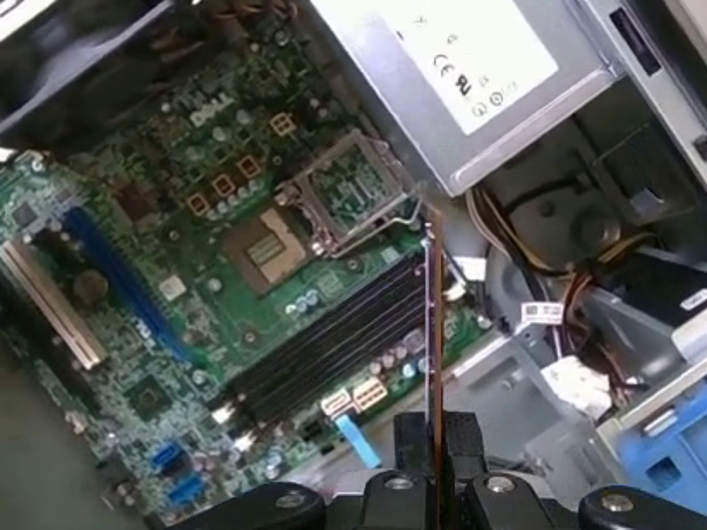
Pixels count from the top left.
Q: In this picture, how far from the camera is the spot at pixel x=532, y=403? Answer in a sentence.
A: The camera is 424 mm from the spot at pixel x=532, y=403.
Q: Need to know the nearer one: the spot at pixel x=659, y=326 or the spot at pixel x=4, y=415. Answer in a sentence.
A: The spot at pixel x=659, y=326 is closer.
Q: Estimate depth: the spot at pixel x=112, y=409. Tell me briefly.
A: Somewhere near 414 mm.
